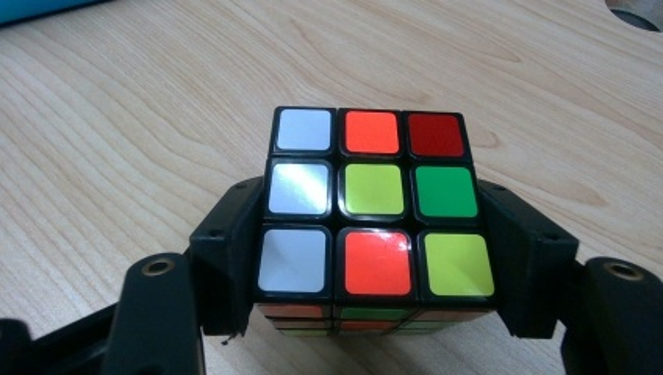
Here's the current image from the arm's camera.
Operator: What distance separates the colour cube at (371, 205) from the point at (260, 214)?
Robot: approx. 25 millimeters
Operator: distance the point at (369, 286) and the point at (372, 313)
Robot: approx. 9 millimeters
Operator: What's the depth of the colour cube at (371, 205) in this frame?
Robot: approx. 73 millimeters
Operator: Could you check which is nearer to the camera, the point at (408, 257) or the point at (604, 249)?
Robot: the point at (408, 257)
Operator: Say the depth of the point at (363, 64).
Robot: approx. 189 millimeters
